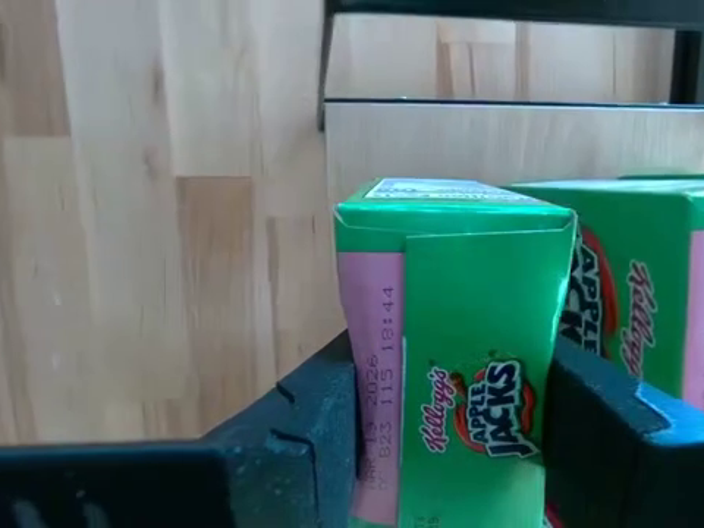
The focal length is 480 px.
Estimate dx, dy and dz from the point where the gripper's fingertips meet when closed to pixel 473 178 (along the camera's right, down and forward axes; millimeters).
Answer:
(33, -58, 106)

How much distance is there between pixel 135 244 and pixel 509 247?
0.219 m

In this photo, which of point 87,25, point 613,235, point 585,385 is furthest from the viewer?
point 87,25

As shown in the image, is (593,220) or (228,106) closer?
(593,220)

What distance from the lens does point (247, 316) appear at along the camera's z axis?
26.4cm

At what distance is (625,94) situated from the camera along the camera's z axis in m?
0.256

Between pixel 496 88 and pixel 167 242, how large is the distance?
191mm

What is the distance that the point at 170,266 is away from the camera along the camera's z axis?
0.256 meters

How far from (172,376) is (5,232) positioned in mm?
105

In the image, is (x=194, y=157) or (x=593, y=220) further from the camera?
(x=194, y=157)

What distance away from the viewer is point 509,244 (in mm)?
81

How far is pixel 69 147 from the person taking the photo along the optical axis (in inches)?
9.57

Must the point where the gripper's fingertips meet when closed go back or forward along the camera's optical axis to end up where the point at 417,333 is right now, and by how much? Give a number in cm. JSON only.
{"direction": "back", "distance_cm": 2.0}

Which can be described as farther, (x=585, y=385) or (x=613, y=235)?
(x=613, y=235)

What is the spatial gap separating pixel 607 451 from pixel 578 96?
245 mm

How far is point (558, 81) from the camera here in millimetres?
253

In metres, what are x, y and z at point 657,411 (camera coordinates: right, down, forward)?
(0.043, 0.021, 0.062)

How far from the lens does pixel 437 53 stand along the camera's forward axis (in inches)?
9.69

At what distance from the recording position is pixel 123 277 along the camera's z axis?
0.256 m

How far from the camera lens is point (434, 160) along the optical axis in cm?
21.1

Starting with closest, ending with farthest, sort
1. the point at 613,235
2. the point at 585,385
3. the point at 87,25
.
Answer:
the point at 585,385 < the point at 613,235 < the point at 87,25

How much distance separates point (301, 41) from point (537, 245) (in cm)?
20.1

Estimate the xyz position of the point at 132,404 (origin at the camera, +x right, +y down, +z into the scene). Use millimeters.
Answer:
(-116, 75, 268)

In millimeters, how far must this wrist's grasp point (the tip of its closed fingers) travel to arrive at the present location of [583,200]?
63

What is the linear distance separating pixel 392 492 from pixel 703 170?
227mm

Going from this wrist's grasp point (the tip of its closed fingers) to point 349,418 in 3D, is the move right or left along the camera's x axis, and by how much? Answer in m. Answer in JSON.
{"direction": "left", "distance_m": 0.023}

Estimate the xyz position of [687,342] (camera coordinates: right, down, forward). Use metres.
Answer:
(0.077, 0.018, 0.101)
